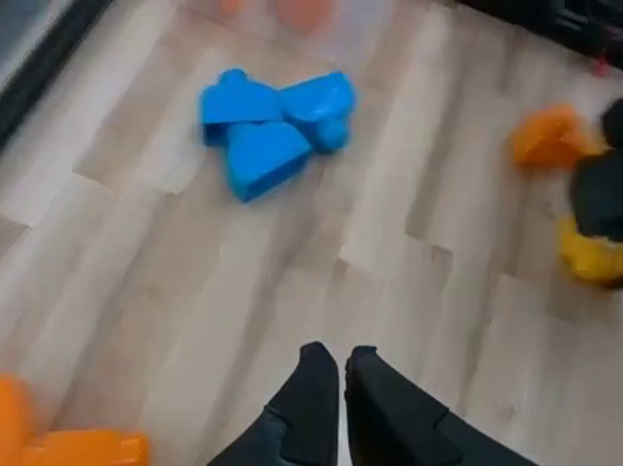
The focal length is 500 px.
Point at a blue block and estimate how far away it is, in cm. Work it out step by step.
Position in the image: (267, 150)
Endpoints: (227, 164), (307, 158)
Apparent size = √((307 - 227)² + (164 - 158)²) = 80 px
Actual size ≈ 6.4 cm
Distance from the camera = focal length · actual size / apparent size = 500 · 6.4 / 80 = 40.0 cm
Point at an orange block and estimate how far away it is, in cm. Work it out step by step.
Position in the image: (94, 449)
Endpoints: (25, 449), (148, 449)
Apparent size = 148 - 25 = 123 px
Actual size ≈ 7.1 cm
Distance from the camera = focal length · actual size / apparent size = 500 · 7.1 / 123 = 28.9 cm
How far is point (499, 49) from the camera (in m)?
0.498
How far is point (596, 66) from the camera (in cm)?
51.0
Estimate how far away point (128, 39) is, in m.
0.437
